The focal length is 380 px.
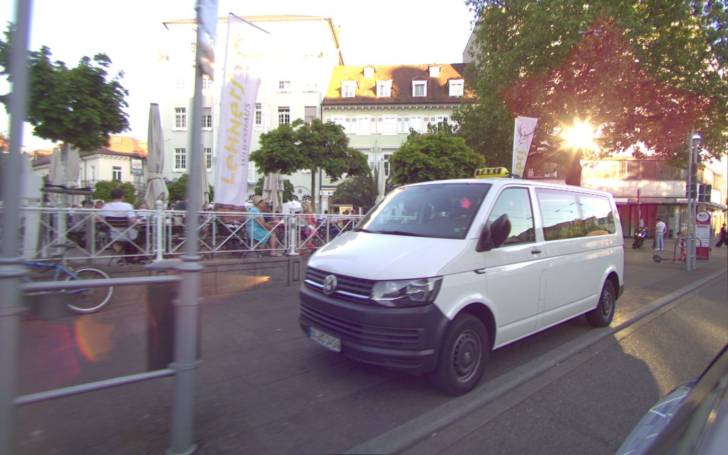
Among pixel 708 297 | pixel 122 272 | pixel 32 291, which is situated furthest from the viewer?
pixel 708 297

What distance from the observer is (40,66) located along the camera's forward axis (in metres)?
1.89

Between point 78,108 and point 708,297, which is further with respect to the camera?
point 708,297

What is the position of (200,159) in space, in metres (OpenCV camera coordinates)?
(-0.98, -0.37, 2.32)

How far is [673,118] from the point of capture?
17.6 meters

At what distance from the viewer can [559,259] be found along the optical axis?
423 centimetres

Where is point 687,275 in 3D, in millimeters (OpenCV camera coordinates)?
(9184, 1407, 10510)

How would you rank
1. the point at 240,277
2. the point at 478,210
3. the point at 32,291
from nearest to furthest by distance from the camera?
the point at 478,210, the point at 32,291, the point at 240,277

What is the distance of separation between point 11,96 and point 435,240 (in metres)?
6.92

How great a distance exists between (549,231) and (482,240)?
6.95 ft

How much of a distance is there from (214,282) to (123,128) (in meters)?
3.17

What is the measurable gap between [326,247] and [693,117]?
2089 cm

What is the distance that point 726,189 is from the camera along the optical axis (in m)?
42.7

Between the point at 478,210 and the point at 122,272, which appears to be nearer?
the point at 478,210

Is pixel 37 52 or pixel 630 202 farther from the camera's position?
pixel 630 202

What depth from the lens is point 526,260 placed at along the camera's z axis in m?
3.79

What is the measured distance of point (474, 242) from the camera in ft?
10.8

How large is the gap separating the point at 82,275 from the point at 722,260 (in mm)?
20906

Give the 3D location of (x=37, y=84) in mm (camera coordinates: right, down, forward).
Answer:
(-1628, -674, 1907)

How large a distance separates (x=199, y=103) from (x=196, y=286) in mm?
4739

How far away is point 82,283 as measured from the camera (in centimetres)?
539

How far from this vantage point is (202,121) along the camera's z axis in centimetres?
233

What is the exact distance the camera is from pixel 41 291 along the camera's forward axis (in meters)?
5.04
